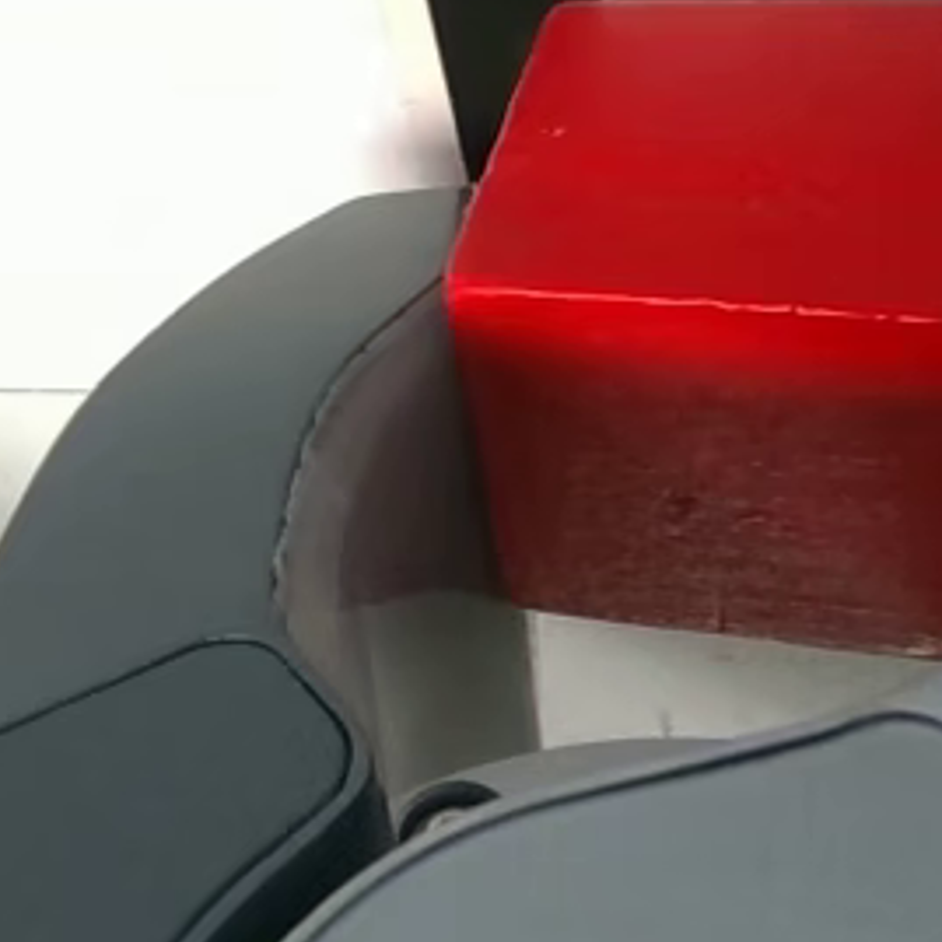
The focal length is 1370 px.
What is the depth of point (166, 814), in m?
0.068
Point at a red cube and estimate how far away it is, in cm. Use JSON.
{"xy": [751, 302], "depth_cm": 9.5}
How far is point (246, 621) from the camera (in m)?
0.077
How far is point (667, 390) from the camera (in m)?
0.101
